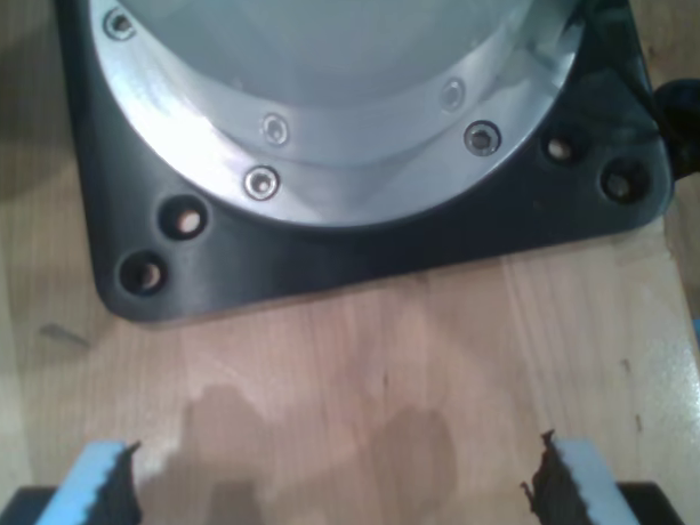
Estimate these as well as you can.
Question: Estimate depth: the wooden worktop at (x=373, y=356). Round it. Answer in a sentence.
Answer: From where the picture was taken, the wooden worktop at (x=373, y=356) is about 0.18 metres away.

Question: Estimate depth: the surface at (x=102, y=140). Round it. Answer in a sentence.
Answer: From where the picture was taken, the surface at (x=102, y=140) is about 0.18 metres away.

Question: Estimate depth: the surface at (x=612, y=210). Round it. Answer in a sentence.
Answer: From where the picture was taken, the surface at (x=612, y=210) is about 0.17 metres away.

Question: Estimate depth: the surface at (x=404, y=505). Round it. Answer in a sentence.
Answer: From where the picture was taken, the surface at (x=404, y=505) is about 0.17 metres away.

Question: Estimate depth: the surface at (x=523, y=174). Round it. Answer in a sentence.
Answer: From where the picture was taken, the surface at (x=523, y=174) is about 0.17 metres away.

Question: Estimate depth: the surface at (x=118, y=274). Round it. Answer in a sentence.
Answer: From where the picture was taken, the surface at (x=118, y=274) is about 0.18 metres away.

